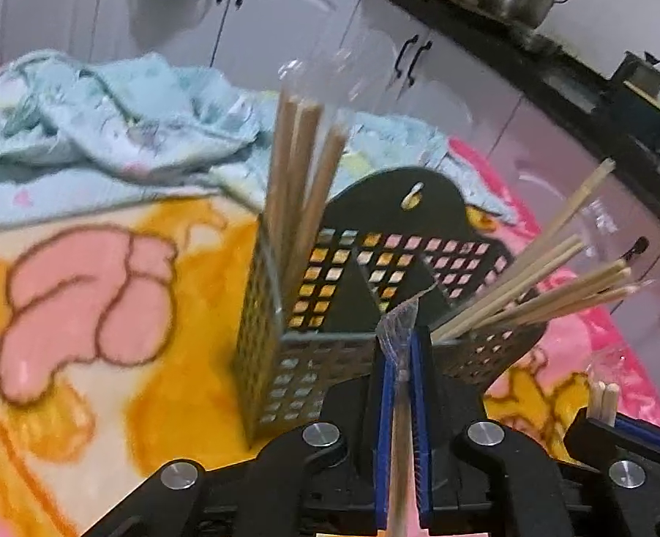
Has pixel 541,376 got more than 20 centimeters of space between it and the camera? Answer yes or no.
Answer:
yes
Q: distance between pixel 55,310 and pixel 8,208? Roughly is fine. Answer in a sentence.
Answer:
distance from pixel 55,310 to pixel 8,208 is roughly 12 centimeters
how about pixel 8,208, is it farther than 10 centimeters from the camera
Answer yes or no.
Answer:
yes
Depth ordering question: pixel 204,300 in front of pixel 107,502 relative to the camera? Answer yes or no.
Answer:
no
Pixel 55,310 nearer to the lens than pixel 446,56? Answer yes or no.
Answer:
yes
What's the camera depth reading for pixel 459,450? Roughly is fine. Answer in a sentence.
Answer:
The camera sees pixel 459,450 at a depth of 7 centimeters.
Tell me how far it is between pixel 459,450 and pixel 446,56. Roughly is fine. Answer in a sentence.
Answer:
Pixel 459,450 and pixel 446,56 are 102 centimeters apart.
